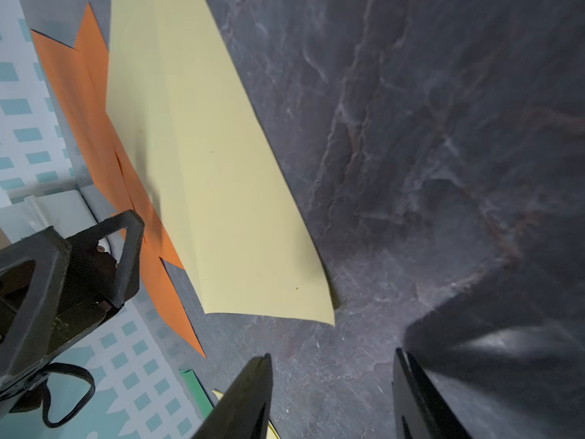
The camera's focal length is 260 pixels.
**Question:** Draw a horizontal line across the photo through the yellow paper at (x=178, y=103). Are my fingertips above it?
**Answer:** no

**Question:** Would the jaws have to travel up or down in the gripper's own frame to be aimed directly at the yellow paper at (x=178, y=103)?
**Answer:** up

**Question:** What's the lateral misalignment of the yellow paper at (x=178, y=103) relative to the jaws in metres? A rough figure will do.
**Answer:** 0.08 to the left

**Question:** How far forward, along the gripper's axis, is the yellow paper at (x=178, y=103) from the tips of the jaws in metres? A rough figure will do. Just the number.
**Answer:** 0.09

